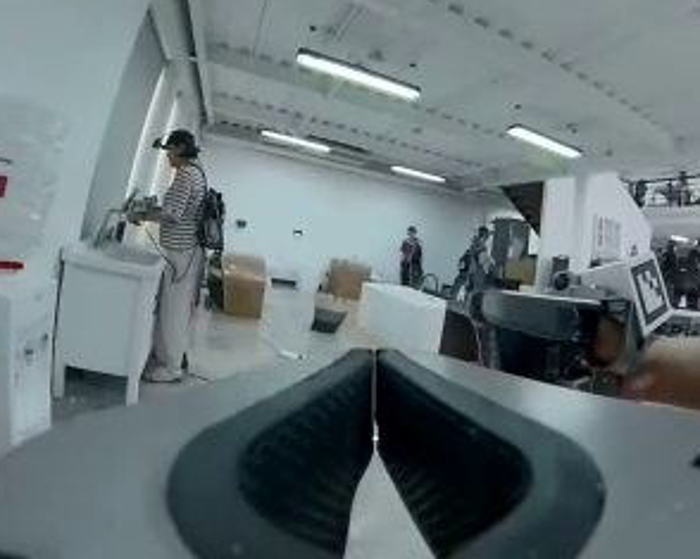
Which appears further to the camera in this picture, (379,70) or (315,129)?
(315,129)

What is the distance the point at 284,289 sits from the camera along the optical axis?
198.30 inches

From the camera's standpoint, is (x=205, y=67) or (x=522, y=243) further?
(x=522, y=243)

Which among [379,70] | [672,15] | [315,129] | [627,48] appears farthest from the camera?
[315,129]

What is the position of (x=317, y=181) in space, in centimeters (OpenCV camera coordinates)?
(-44.6, -130.2, 471.3)

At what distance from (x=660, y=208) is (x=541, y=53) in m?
3.27

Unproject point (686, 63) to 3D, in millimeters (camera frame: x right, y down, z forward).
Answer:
(2708, -1517, 1810)

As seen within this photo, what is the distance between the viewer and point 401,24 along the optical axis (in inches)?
89.73

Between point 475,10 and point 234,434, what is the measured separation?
2.78 m

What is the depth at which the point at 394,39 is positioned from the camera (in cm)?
251.2

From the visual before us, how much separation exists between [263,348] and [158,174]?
227.6 centimetres

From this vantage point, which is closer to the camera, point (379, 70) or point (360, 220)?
point (379, 70)

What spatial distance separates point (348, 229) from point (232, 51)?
2707 mm

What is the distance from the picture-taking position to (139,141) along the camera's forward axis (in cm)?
296.9

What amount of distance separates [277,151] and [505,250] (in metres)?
3.57

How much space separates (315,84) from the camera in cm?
350.0

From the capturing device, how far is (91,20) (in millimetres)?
1100

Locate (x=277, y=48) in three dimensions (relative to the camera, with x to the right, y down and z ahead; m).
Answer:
(-0.751, -2.222, 2.987)

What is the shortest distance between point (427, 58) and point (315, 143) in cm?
204.3

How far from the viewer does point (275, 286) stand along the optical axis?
504.9 cm

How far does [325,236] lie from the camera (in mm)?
4873

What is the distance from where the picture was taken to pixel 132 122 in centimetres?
258.6

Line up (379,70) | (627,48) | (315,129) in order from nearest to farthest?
(627,48) → (379,70) → (315,129)
